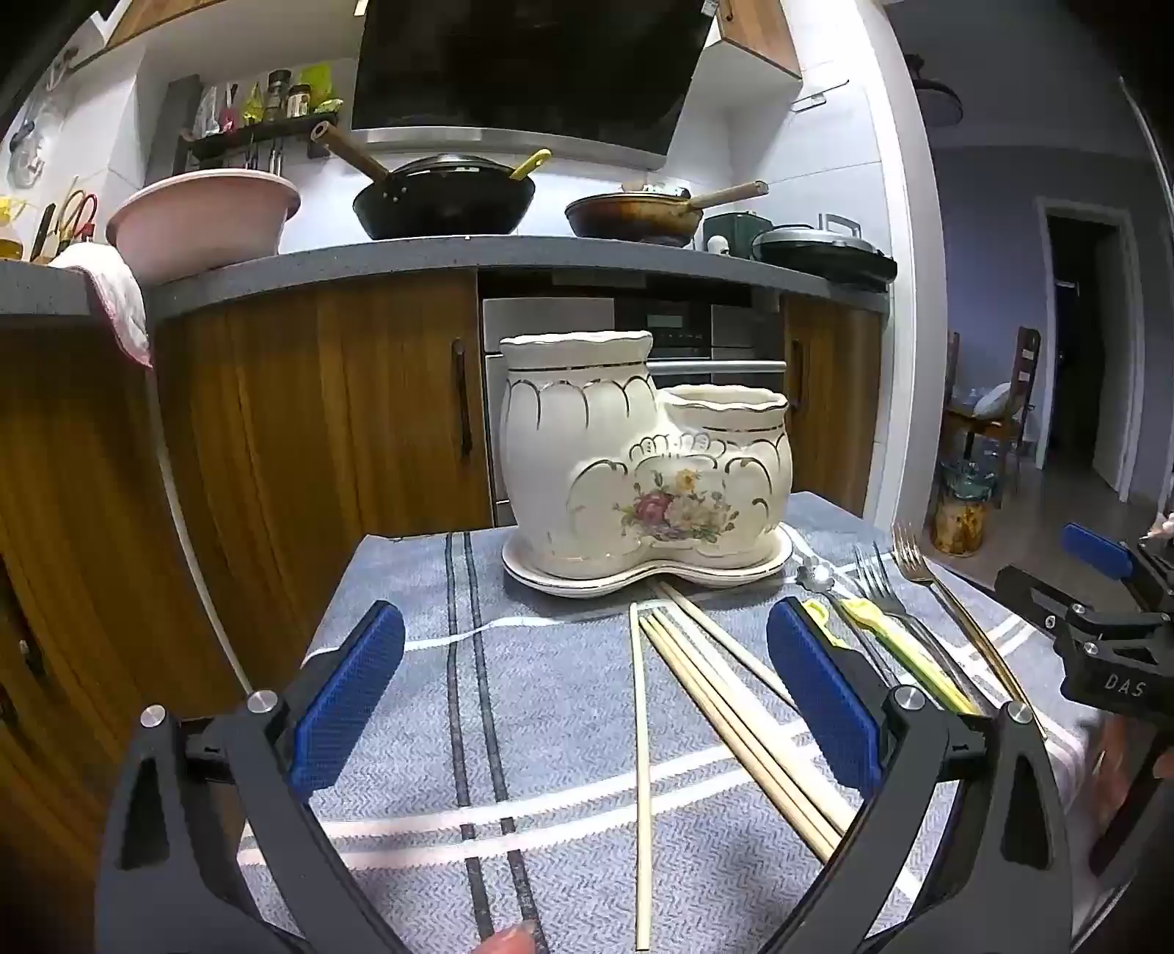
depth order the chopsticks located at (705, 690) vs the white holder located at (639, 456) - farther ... the white holder
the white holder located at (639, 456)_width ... 16.3cm
